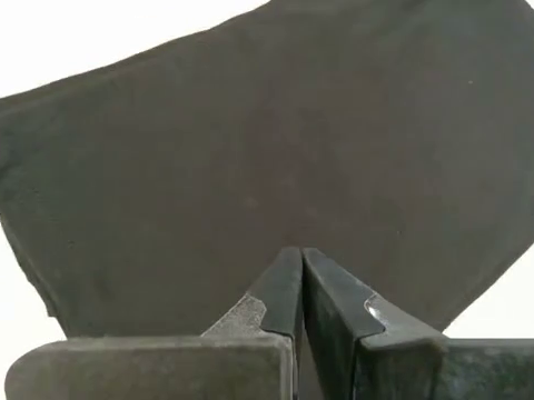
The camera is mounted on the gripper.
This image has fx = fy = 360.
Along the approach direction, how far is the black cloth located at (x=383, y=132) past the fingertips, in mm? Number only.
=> 154
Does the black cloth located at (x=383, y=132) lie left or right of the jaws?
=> right
